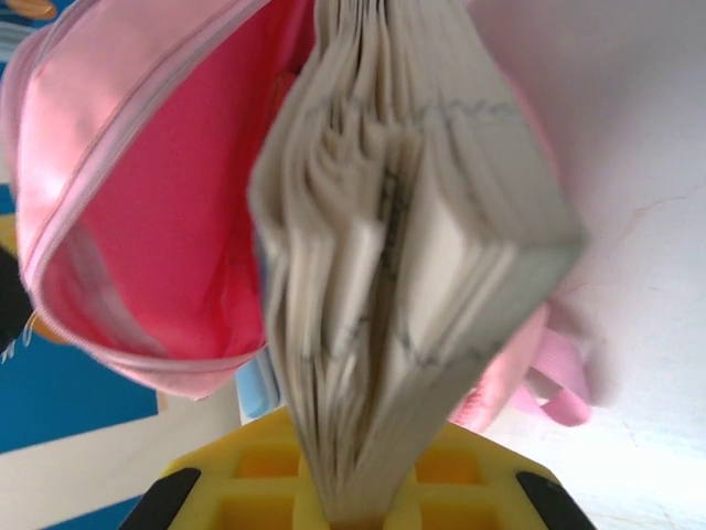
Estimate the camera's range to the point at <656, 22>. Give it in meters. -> 0.219 meters
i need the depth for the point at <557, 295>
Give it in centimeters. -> 27.3 centimeters
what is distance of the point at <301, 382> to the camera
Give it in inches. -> 2.2 inches
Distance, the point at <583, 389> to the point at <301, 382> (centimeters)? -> 25.2 centimeters
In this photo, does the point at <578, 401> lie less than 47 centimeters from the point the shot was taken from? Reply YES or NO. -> YES
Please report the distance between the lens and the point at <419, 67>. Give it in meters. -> 0.059 meters
